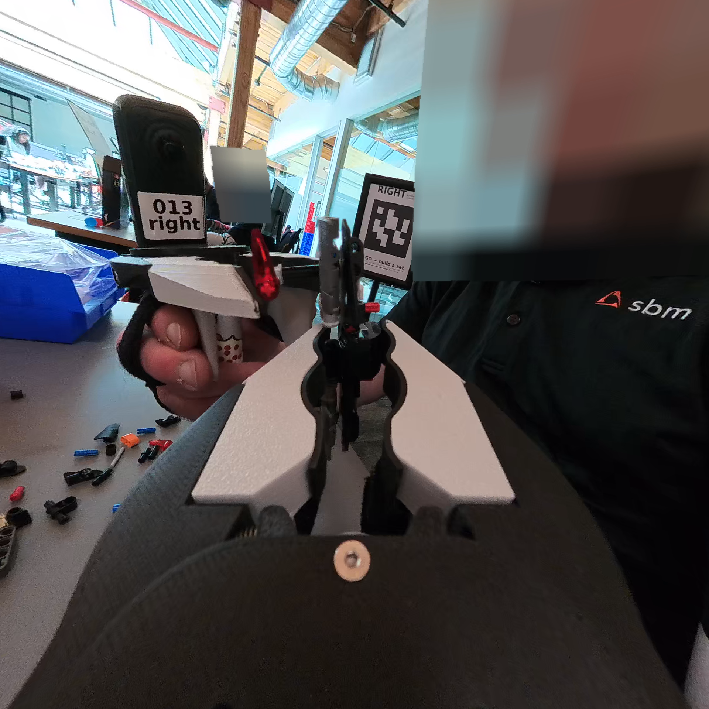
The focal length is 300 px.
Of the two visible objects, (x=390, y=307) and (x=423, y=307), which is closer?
(x=423, y=307)

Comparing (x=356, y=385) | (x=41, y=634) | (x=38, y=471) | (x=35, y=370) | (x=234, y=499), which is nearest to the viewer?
(x=234, y=499)

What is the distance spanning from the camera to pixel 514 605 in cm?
4.4

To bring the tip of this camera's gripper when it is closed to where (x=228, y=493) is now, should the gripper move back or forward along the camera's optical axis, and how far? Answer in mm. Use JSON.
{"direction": "back", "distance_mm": 89}

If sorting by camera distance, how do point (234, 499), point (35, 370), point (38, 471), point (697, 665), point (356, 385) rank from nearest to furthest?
point (234, 499)
point (356, 385)
point (697, 665)
point (38, 471)
point (35, 370)

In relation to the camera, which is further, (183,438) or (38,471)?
(38,471)

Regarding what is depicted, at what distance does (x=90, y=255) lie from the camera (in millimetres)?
490

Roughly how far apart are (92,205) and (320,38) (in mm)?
3261

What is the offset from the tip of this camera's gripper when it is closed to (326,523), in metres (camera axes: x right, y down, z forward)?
(-0.025, 0.168, 0.118)

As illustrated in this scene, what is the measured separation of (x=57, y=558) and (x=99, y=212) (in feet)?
7.575

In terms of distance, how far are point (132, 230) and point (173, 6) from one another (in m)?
4.438

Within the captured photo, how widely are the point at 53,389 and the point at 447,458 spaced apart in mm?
438

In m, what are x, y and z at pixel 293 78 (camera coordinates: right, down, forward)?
(-0.766, -3.477, 3.752)

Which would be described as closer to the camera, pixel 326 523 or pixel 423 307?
pixel 326 523

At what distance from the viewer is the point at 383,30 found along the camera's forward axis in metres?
3.148

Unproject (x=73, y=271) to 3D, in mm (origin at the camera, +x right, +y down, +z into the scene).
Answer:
(-413, -122, 437)

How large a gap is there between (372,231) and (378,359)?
0.957m

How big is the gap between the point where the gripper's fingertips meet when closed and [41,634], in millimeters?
235

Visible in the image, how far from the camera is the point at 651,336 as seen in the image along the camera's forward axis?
21.0cm

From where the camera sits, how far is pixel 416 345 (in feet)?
0.370

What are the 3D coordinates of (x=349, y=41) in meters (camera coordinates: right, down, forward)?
(-0.058, -3.622, 3.443)

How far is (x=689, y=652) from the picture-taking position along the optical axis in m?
0.209

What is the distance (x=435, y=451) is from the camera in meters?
0.072

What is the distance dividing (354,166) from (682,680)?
4854 mm

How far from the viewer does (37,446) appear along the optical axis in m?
0.259

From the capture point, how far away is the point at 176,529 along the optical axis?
0.057 m

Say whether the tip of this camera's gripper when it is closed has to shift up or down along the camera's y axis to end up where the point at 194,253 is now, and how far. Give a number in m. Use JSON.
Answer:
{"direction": "up", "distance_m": 0.046}
